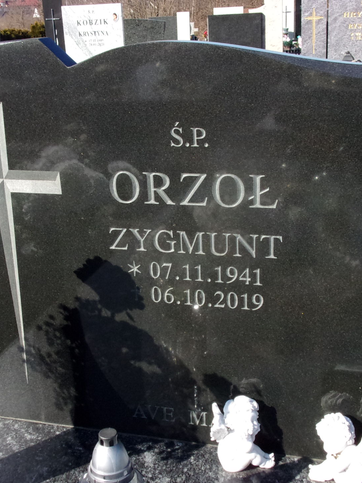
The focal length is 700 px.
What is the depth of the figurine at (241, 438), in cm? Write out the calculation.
Opposite edges: (240, 395), (263, 468)
True size ≈ 15.5 cm
Size in the image = √((263 - 240)² + (468 - 395)²) = 77 px
Distance = focal length × true size / size in the image = 700 × 15.5 / 77 = 140.9 cm
